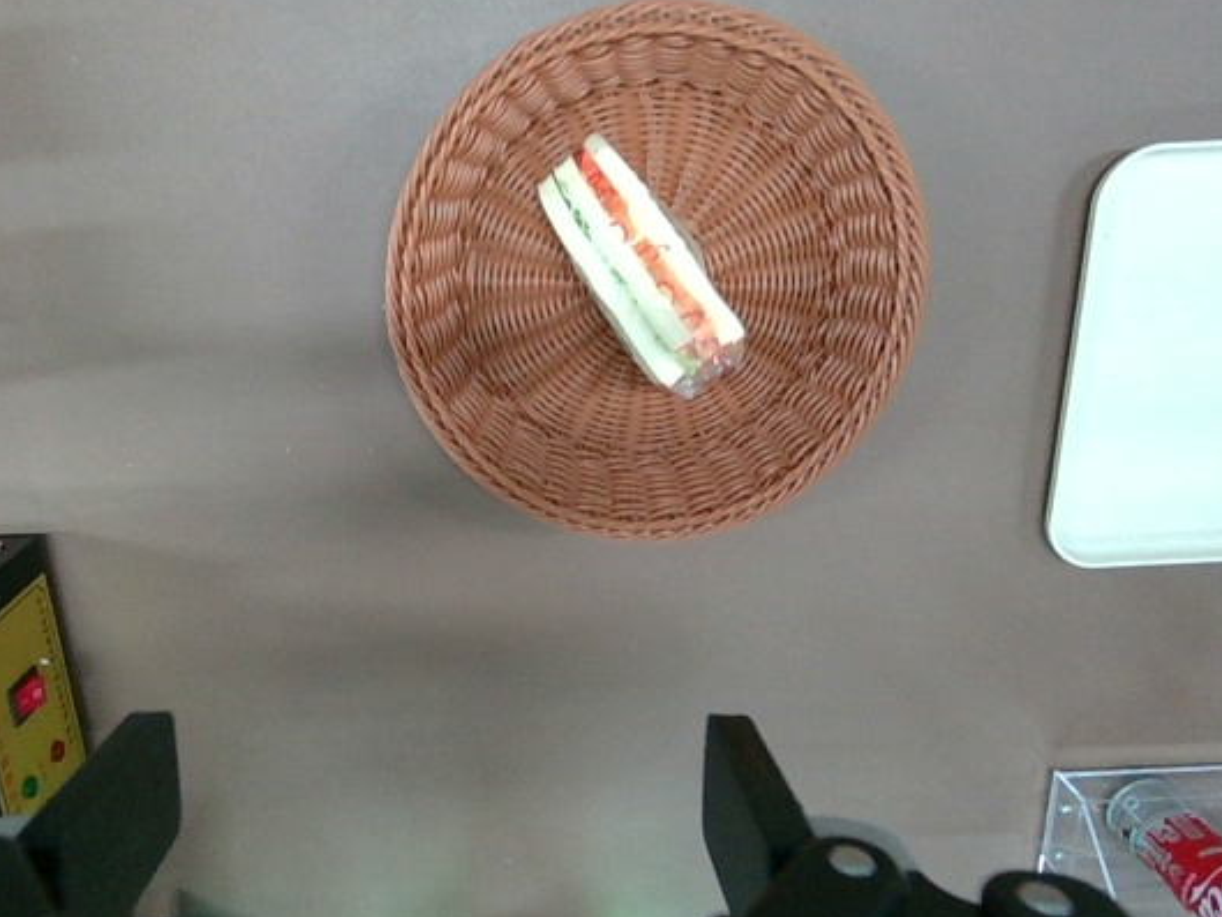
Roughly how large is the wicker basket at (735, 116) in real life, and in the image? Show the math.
Actual size ≈ 29.0 cm
Opposite edges: (657, 1), (657, 537)
Apparent size = 537 - 1 = 536 px
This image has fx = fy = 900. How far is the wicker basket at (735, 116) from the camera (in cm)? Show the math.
Distance = focal length · actual size / apparent size = 900 · 29.0 / 536 = 48.7 cm
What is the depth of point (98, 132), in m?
0.516
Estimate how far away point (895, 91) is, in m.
0.508
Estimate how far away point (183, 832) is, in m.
0.665
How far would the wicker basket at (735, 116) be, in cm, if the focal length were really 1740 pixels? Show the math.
Distance = focal length · actual size / apparent size = 1740 · 29.0 / 536 = 94.1 cm
